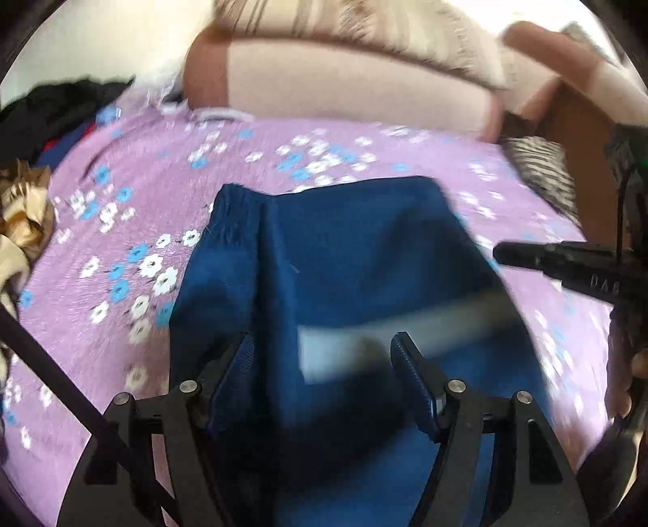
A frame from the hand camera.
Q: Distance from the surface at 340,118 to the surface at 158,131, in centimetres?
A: That's roughly 34.9 cm.
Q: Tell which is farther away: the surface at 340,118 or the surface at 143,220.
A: That's the surface at 340,118.
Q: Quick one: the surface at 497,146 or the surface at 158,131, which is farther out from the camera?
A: The surface at 497,146 is further.
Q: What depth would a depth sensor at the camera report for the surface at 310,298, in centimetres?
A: Estimated at 13.2 cm.
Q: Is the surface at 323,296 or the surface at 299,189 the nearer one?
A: The surface at 323,296.
